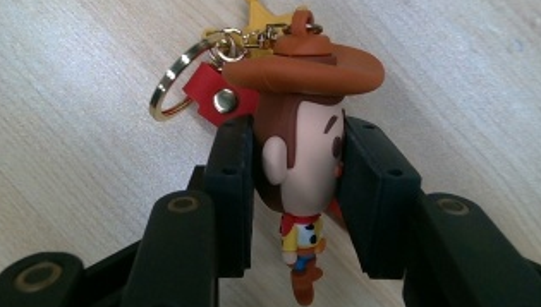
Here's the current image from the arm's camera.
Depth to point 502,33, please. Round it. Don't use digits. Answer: twelve centimetres
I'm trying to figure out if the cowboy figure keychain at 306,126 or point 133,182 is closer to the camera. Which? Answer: the cowboy figure keychain at 306,126
